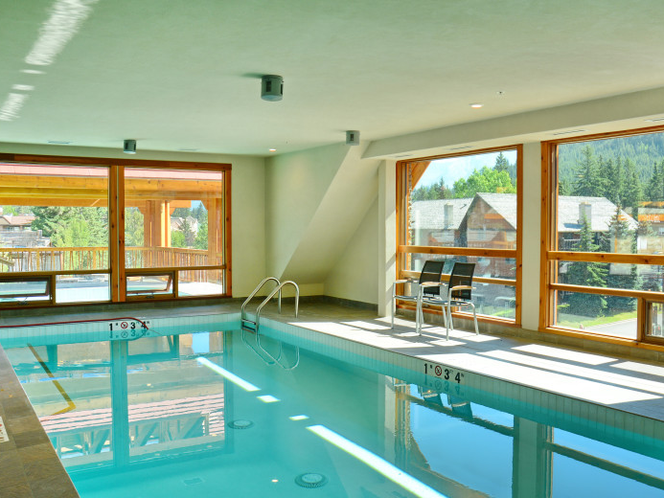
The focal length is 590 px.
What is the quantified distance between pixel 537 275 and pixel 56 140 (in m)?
6.92

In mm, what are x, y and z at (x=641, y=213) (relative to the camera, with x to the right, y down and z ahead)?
(3177, -369, 6094)

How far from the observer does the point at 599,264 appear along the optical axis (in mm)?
6484

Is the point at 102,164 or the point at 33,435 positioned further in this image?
the point at 102,164

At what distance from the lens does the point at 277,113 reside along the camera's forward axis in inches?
250

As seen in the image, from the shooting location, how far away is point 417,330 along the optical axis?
7.52 meters

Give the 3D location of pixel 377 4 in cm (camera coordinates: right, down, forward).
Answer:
(24, -130, 315)

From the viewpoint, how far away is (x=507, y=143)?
7095 millimetres

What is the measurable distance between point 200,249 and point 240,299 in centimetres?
117

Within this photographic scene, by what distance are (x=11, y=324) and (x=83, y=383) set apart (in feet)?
9.59

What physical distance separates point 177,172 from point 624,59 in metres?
7.87

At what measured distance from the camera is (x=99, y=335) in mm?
8461

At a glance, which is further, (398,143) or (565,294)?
(398,143)

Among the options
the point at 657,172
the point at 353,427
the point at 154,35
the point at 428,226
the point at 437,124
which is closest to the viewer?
the point at 154,35

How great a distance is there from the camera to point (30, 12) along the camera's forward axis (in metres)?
3.28

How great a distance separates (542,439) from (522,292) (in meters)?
2.83

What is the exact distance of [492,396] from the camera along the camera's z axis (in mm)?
5316

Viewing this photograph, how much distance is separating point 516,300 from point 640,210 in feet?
5.90

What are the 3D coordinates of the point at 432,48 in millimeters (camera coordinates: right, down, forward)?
(670, -1337, 3949)

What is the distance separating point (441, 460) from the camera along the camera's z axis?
4146 millimetres

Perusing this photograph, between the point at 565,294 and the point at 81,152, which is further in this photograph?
the point at 81,152

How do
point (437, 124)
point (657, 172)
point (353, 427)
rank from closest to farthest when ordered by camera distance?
point (353, 427) → point (657, 172) → point (437, 124)

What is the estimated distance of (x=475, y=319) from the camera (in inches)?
285
